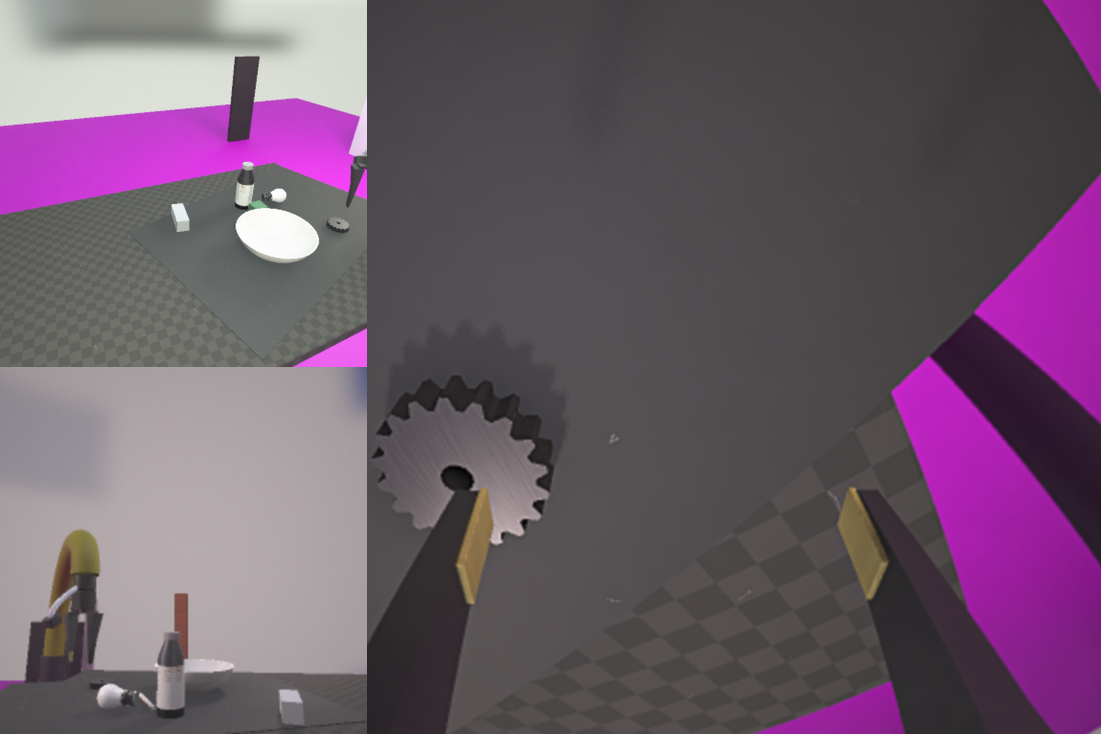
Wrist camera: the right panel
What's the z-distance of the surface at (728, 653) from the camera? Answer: 9.2 in
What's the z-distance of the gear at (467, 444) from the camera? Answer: 5.9 in
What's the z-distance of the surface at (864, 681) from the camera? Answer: 10.4 in
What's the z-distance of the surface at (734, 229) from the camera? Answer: 5.8 in
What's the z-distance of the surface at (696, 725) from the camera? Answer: 10.4 in
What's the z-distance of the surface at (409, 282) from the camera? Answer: 5.4 in
